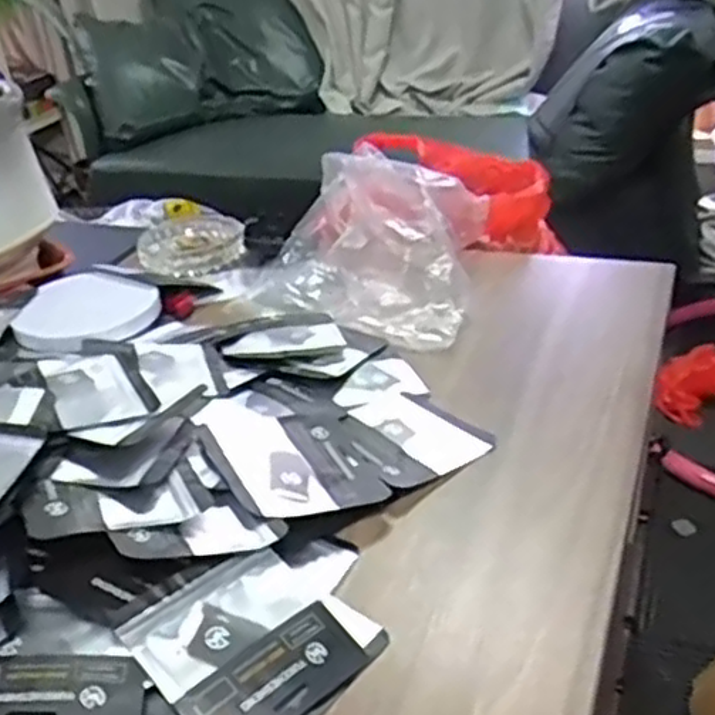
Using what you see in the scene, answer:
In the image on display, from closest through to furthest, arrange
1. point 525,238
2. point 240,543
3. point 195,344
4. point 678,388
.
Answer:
point 240,543 < point 195,344 < point 525,238 < point 678,388

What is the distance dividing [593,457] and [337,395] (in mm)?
206

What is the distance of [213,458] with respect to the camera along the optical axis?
579 mm

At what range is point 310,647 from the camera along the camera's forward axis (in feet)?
1.555

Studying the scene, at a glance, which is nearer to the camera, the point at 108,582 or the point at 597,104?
the point at 108,582

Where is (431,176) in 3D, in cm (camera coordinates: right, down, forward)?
(7.2, -17.6, 87.8)

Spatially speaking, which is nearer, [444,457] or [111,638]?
[111,638]

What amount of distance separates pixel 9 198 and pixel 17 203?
0.51 inches

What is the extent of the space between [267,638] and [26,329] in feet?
1.491

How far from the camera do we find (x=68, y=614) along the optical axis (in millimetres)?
473

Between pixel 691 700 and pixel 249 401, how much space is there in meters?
0.948

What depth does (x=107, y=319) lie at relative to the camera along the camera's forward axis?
809mm

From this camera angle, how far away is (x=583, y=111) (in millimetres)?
2138

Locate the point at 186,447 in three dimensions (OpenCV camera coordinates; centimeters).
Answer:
(-11.4, 6.0, 57.9)

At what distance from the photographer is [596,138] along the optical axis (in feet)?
7.052

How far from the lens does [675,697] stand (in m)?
1.274

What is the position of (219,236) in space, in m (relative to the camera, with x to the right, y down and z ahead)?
(-0.160, -0.139, 1.025)

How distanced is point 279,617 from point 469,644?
11.1cm

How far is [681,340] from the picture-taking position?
2071 millimetres

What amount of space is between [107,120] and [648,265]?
2.209 m

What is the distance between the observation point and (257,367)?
72.8 cm

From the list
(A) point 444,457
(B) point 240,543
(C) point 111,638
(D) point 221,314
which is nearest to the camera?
(C) point 111,638
